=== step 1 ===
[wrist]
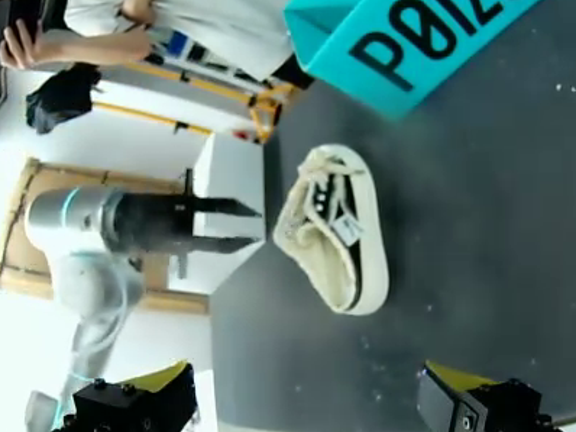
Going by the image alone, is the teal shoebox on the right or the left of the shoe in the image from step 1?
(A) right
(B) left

A

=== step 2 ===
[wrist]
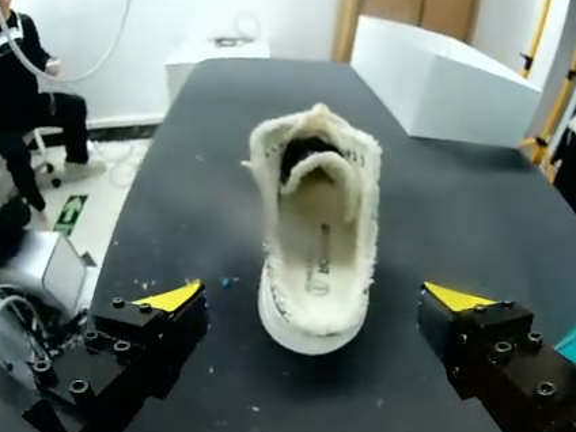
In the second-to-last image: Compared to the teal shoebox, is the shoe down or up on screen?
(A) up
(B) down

B

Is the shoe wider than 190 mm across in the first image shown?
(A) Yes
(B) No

B

